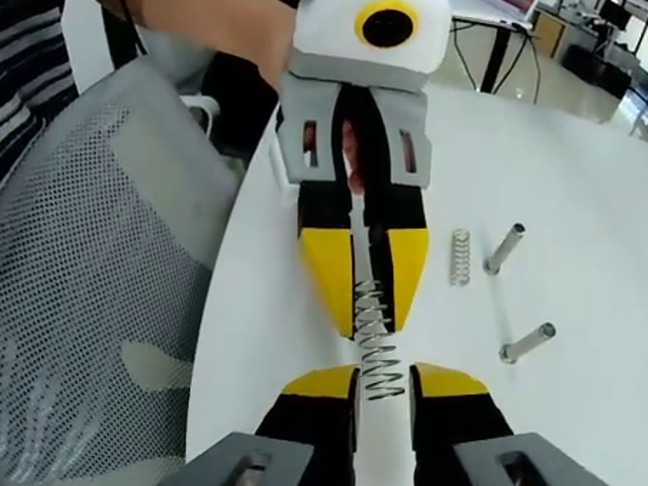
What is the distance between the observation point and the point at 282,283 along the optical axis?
242mm

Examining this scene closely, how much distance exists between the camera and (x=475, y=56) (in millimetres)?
2435

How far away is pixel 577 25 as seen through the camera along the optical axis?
2445mm

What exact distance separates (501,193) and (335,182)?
254 mm

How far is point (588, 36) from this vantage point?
229.7cm

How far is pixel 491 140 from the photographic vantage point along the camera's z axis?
359 mm

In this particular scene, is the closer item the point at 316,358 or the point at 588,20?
the point at 316,358

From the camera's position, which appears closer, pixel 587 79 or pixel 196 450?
pixel 196 450

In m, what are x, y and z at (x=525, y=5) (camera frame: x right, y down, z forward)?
(0.331, -0.426, 0.317)

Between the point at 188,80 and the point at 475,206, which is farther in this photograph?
the point at 188,80

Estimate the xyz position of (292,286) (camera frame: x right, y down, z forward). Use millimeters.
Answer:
(-26, 35, 240)

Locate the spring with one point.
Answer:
(376, 325)

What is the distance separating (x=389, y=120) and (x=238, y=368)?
0.190 metres

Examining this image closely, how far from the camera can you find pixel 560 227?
26.3 centimetres

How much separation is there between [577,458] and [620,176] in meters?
0.469

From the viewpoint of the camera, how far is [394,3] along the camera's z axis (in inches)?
3.70

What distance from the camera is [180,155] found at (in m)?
0.244

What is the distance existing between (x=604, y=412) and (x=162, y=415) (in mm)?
364
